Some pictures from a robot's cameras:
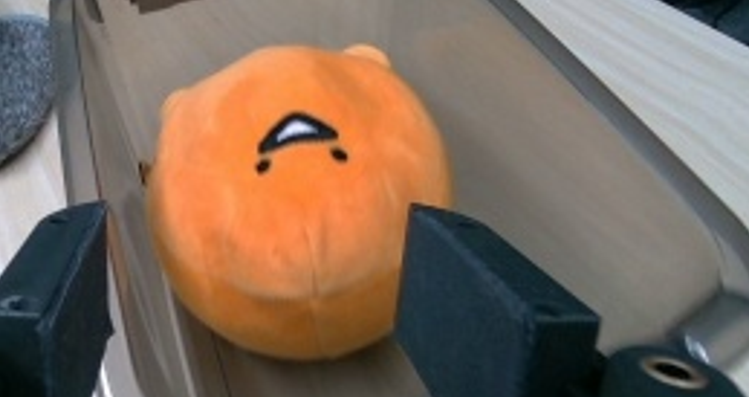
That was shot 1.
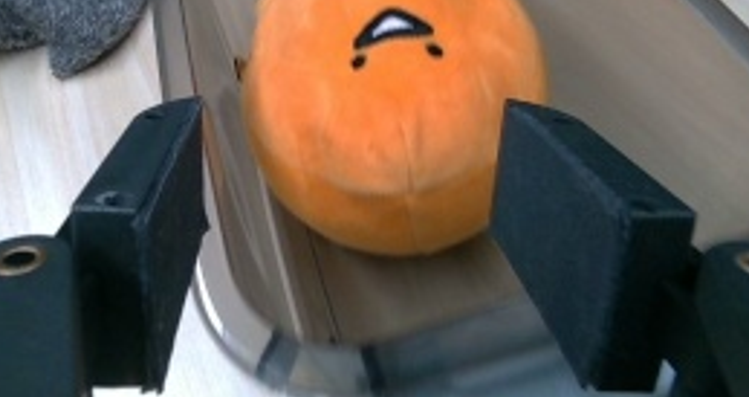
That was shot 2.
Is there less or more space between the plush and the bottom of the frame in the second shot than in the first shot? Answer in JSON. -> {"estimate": "more"}
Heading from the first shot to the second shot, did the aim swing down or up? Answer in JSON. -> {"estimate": "down"}
